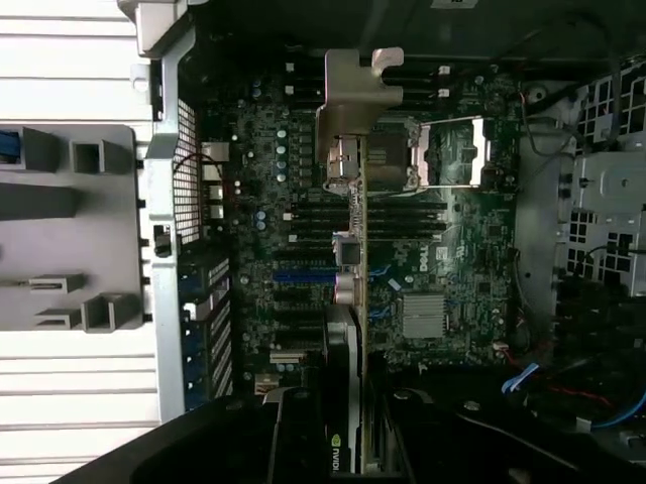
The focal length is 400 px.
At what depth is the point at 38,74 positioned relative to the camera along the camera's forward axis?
15.14 inches

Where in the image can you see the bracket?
(350, 96)

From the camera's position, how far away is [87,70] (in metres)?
0.386

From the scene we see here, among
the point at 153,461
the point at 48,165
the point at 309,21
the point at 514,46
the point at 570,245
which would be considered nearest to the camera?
the point at 153,461

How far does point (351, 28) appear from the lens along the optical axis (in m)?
0.317

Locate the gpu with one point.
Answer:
(348, 304)

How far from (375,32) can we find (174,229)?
229mm

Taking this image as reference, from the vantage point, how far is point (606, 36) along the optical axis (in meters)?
0.299

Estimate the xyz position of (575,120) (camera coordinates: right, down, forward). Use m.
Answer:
(0.256, -0.128, 0.397)

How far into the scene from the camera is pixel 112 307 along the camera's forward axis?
37.0cm

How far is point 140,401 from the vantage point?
42.5 centimetres

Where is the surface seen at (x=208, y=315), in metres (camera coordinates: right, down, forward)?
(-0.085, 0.051, 0.296)

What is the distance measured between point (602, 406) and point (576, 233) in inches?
6.46

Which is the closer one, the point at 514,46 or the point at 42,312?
the point at 514,46

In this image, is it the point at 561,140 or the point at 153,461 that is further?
the point at 561,140

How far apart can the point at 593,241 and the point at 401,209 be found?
0.607 ft

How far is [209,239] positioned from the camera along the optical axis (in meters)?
0.365

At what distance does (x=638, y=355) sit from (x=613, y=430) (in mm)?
67

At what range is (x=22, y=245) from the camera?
39.8cm
